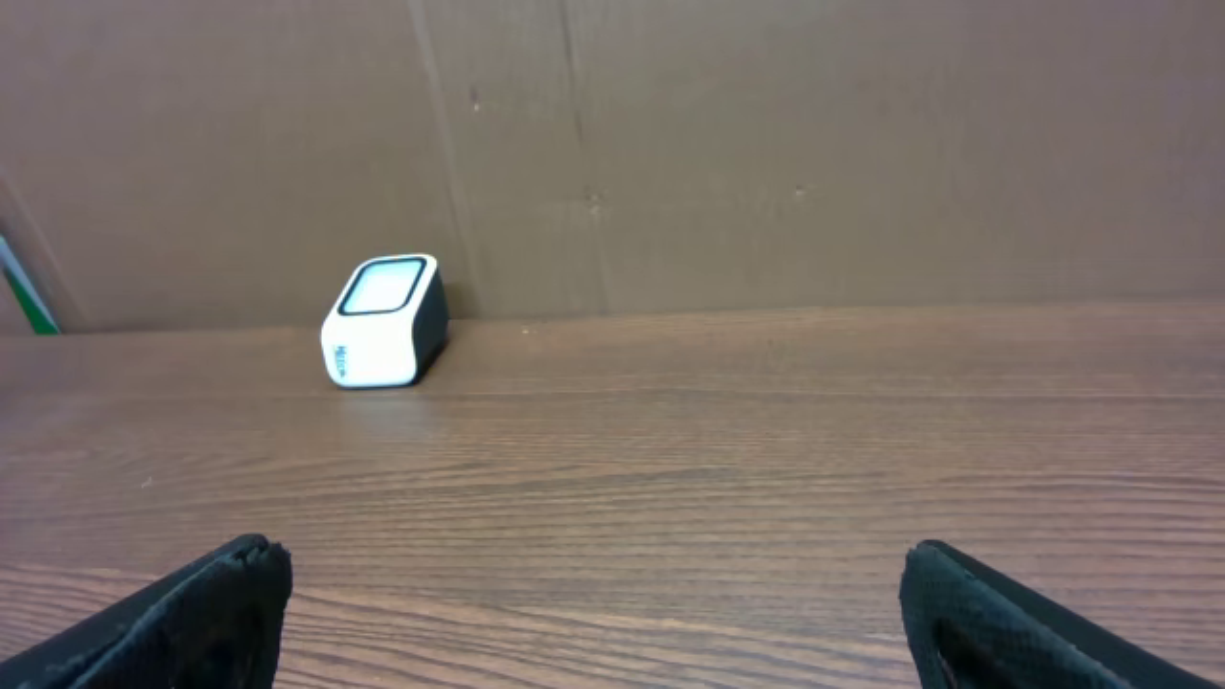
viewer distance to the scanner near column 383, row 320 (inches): 21.8
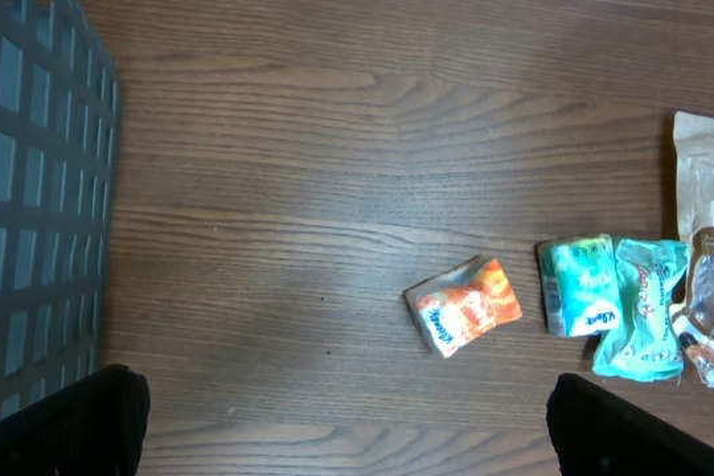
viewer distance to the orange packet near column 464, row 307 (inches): 12.5
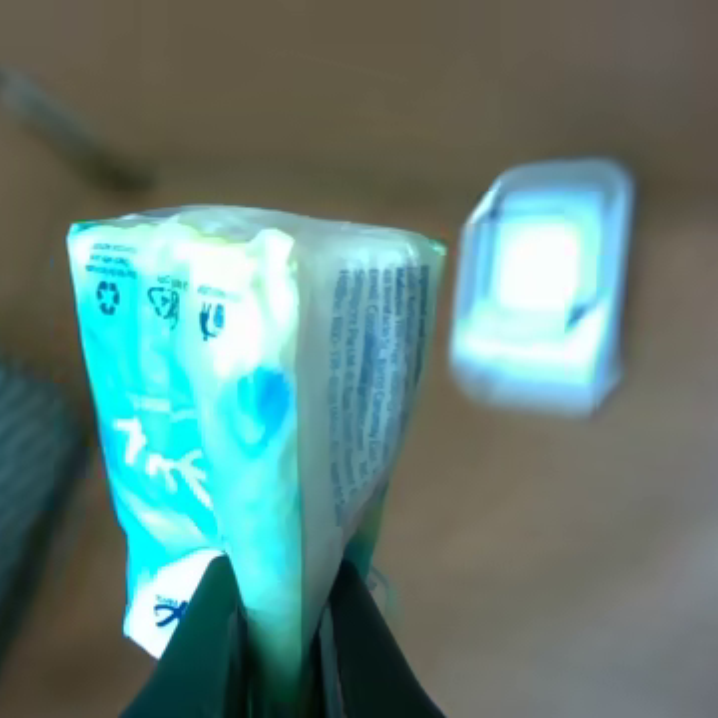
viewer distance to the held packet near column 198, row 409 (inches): 3.0
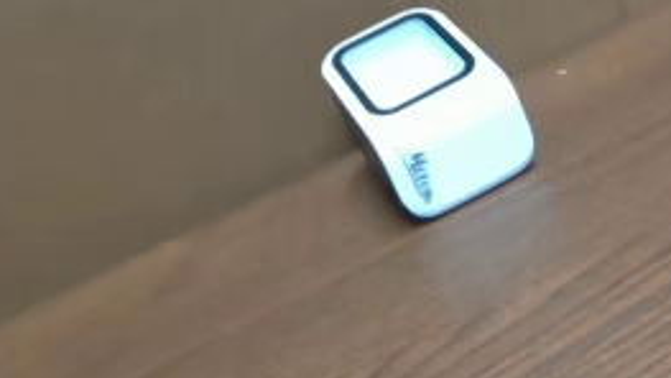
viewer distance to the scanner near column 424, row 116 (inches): 18.9
